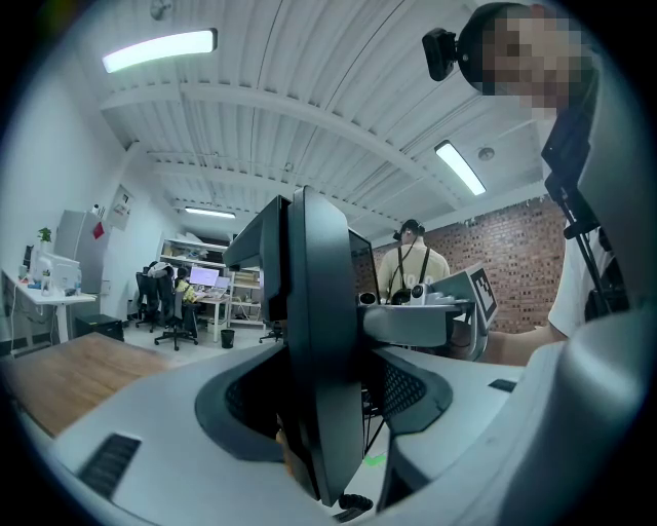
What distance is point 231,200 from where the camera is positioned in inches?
124.14

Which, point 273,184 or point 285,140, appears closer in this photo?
point 285,140

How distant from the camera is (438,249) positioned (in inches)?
106.39

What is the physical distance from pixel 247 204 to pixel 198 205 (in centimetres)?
141.3

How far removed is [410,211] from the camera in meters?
3.137

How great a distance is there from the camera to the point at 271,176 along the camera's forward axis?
2379mm

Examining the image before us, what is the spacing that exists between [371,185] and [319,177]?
0.891 meters

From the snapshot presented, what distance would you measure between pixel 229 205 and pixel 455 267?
5063mm

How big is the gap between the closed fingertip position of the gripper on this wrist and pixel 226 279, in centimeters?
325.0

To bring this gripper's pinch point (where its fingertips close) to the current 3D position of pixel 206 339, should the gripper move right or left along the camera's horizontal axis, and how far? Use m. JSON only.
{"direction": "left", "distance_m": 2.050}

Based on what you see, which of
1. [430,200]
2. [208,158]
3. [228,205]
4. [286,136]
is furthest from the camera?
[228,205]

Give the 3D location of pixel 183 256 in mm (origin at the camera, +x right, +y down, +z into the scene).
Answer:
(-3444, -98, 2929)

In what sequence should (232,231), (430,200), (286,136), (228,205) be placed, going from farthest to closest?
(232,231) → (228,205) → (430,200) → (286,136)

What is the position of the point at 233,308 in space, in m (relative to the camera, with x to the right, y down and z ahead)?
(-2.281, 1.181, 3.364)

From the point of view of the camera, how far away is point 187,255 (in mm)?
3042

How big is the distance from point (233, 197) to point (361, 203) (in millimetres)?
2837

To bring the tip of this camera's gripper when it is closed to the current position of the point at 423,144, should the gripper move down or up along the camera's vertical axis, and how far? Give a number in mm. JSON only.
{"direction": "up", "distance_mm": 1510}

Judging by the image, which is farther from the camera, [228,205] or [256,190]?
[228,205]

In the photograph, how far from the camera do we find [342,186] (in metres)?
2.589

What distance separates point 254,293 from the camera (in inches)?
162.78

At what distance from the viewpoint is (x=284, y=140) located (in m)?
1.667

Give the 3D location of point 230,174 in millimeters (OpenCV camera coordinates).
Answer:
(-1640, -1468, 2186)

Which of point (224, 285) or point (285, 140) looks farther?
point (224, 285)

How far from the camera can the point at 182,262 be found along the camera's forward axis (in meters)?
2.937

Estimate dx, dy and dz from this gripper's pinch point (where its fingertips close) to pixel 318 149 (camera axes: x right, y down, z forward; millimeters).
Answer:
(-120, -1544, 1711)

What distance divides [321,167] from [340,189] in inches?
24.41

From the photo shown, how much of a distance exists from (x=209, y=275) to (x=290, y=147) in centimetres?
278.2
